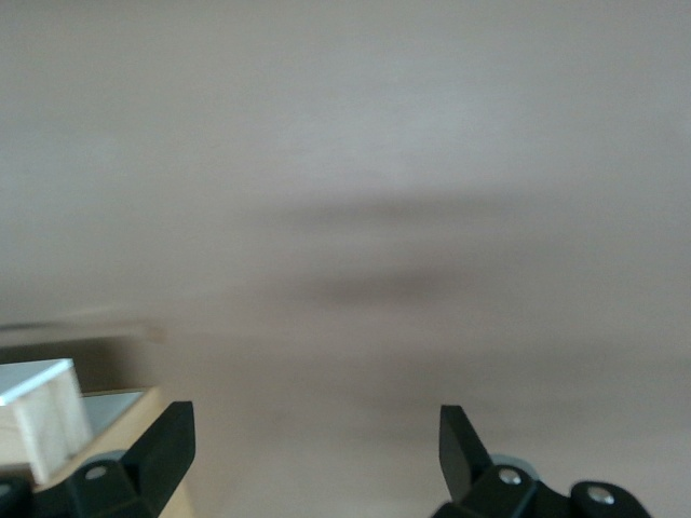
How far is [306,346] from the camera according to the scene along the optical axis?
53.3cm

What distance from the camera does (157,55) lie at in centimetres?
47.1

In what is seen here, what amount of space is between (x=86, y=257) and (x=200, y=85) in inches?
10.42

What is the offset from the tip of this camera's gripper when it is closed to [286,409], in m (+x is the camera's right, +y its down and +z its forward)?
(-0.071, 0.139, 0.392)

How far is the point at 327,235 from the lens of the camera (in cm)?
49.9

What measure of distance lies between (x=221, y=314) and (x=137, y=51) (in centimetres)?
32.4

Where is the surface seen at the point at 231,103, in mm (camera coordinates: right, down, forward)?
(-133, -180, 475)

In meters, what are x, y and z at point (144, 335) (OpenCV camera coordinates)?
(-0.271, 0.099, 0.551)

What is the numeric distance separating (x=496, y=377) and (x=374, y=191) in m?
0.275

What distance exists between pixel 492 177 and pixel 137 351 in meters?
0.502

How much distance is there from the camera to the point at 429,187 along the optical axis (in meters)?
0.475

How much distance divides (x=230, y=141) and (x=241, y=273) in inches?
6.23

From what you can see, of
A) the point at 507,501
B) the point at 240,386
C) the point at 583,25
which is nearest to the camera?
the point at 507,501

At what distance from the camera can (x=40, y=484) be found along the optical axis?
1.287 feet

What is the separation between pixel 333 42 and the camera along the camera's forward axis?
1.479ft

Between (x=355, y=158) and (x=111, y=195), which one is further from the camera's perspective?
(x=111, y=195)

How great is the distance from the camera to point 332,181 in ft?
1.589

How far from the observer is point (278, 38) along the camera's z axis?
455mm

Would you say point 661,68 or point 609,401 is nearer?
point 661,68

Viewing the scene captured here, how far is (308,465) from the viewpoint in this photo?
57.2cm

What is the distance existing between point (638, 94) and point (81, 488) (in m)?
0.549

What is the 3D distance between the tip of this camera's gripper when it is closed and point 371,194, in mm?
349

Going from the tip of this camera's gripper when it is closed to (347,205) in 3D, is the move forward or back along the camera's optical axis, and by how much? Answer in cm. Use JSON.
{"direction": "forward", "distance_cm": 32.5}

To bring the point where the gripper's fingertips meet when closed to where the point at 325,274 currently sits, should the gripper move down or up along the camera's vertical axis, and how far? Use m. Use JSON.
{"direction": "up", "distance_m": 0.043}

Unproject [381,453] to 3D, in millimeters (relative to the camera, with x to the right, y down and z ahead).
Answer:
(45, 259, 557)

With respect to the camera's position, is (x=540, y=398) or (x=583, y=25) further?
(x=540, y=398)

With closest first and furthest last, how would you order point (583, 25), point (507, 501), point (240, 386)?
point (507, 501) → point (583, 25) → point (240, 386)
